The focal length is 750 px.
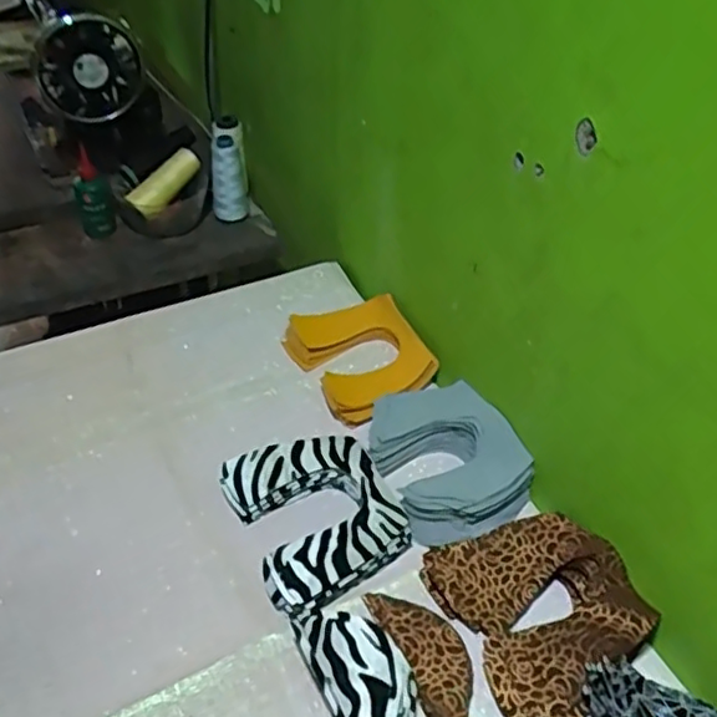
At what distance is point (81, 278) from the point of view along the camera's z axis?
3.031 ft

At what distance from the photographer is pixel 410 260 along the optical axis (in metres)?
0.791

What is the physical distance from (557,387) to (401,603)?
0.216 m

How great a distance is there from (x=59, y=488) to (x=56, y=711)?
0.212m

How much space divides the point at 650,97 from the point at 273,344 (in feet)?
1.619

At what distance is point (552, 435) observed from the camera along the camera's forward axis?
0.646m

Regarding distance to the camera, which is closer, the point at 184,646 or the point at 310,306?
the point at 184,646

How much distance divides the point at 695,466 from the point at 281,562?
1.048 ft

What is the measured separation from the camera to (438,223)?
0.708 meters

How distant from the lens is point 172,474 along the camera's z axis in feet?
2.306

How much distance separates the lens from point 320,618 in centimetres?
55.1

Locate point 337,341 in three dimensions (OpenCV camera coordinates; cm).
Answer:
(-2.3, -1.8, 81.9)

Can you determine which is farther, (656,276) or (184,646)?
(184,646)

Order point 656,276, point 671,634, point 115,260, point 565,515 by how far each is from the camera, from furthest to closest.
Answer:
1. point 115,260
2. point 565,515
3. point 671,634
4. point 656,276

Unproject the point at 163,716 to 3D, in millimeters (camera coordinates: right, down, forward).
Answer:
(-141, 259, 540)

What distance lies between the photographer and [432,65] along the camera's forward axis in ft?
2.148

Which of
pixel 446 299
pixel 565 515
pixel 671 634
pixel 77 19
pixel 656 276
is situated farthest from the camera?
pixel 77 19

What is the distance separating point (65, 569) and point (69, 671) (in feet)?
0.294

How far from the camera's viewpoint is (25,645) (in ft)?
1.898

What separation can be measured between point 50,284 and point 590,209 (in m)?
0.688

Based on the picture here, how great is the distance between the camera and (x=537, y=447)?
2.204ft

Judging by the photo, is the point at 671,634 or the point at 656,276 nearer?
the point at 656,276

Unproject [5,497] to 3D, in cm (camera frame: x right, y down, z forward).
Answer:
(-32.0, 12.6, 67.7)
